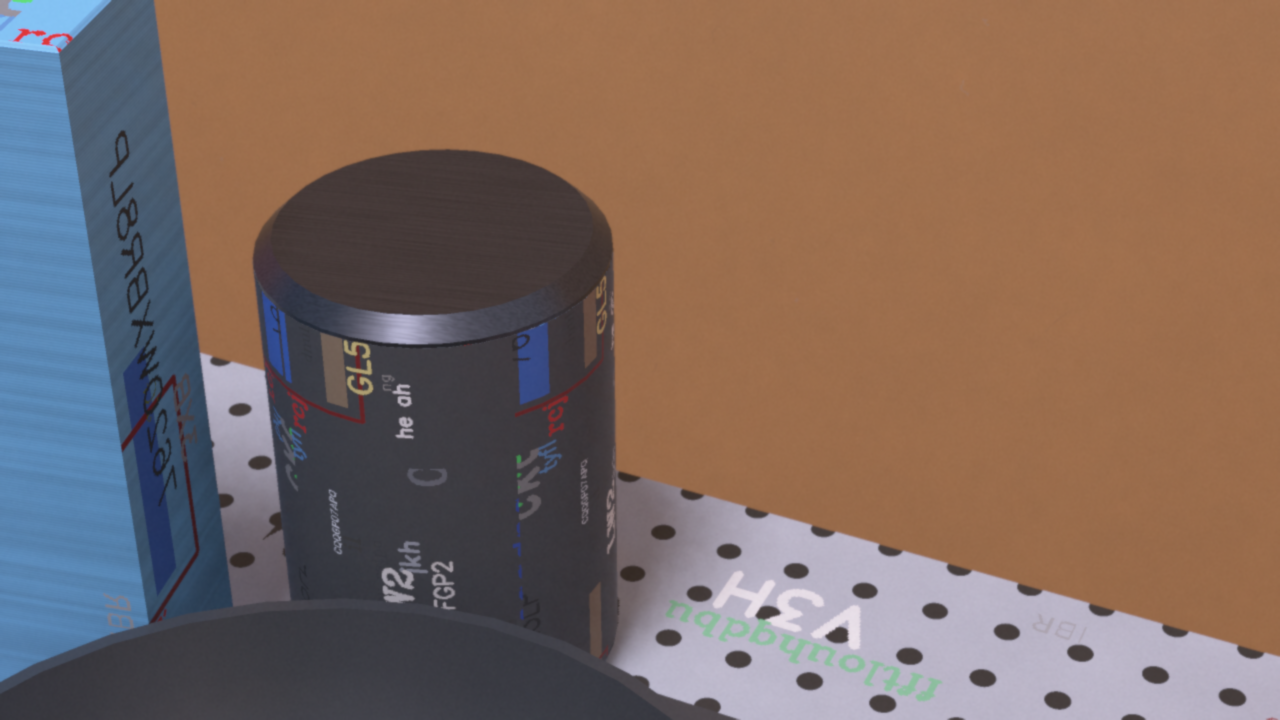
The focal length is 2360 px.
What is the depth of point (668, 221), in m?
0.82
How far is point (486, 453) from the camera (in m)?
0.47
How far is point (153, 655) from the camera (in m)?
0.47
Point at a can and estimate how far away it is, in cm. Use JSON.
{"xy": [446, 390], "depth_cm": 46.3}
